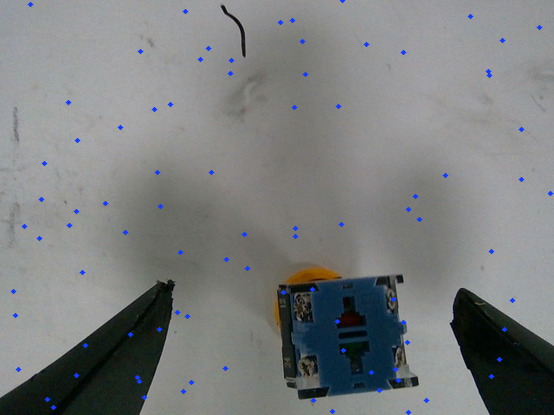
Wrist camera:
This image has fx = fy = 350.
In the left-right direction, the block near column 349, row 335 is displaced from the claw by 1 cm right.
